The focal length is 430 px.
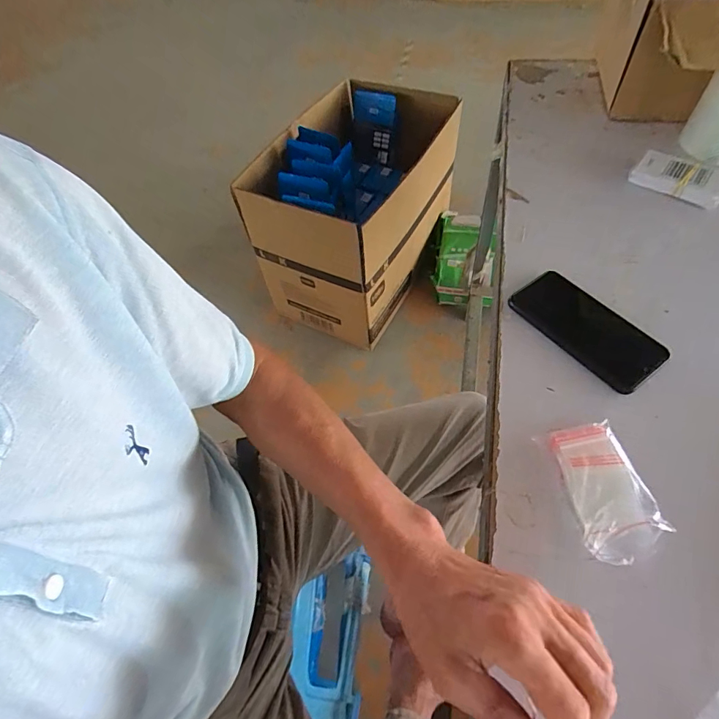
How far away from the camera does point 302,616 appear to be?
1.932 feet

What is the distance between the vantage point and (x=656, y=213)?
0.582 m

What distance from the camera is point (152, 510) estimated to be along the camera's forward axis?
0.964 feet

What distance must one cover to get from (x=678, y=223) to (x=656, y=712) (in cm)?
54.6

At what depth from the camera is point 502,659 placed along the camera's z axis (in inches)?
8.76

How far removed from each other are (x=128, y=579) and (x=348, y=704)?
77.9 cm

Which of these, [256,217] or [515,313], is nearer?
[515,313]

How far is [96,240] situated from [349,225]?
2.661 ft

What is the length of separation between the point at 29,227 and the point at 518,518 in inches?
15.65

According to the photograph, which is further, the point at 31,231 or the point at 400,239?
the point at 400,239

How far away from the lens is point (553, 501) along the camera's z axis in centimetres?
37.8

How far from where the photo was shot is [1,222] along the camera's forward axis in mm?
202

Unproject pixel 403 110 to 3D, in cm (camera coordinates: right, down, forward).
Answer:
(14.3, -80.5, 139.6)

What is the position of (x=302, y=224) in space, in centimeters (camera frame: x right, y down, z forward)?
(-14.4, -34.3, 109.6)

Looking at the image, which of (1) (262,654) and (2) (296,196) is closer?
(1) (262,654)

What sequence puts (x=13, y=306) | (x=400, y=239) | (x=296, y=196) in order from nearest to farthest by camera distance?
(x=13, y=306) → (x=296, y=196) → (x=400, y=239)

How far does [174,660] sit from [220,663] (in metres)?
0.042

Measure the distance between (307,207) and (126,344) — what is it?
87.2cm

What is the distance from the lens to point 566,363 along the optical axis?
0.455 m

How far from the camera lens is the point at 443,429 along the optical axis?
607 mm

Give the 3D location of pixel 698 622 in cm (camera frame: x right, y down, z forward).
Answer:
(25.5, 19.8, 32.4)

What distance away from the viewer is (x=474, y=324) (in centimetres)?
129.7

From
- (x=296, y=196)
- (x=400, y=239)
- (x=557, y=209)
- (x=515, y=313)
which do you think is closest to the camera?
(x=515, y=313)
